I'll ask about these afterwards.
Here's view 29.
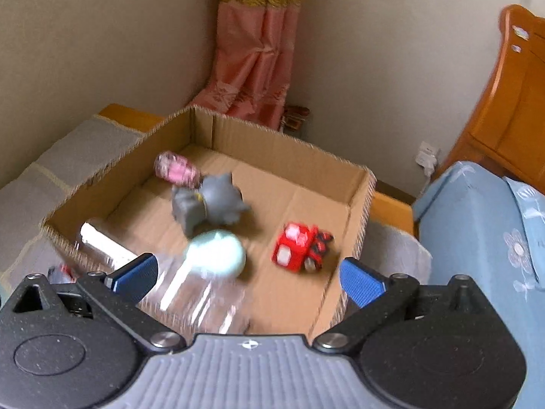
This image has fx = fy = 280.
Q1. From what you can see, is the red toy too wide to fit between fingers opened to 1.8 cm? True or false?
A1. true

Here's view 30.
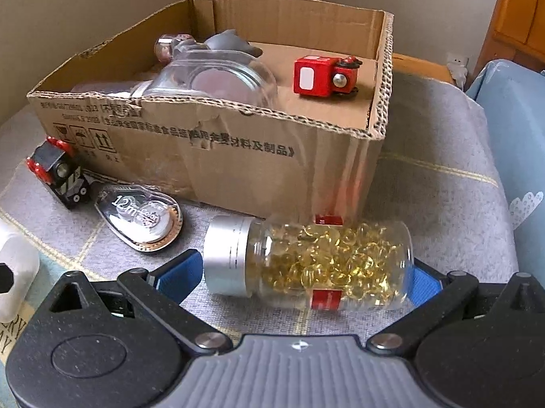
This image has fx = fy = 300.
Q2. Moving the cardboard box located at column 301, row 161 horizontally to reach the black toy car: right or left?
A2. left

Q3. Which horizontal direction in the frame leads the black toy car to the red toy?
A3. right

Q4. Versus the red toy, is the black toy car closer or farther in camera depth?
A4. closer

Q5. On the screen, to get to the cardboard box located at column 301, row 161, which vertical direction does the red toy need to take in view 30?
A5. down

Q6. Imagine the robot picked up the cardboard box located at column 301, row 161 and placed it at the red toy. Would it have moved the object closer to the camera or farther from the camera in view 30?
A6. farther

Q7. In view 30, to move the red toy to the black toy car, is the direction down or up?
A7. down

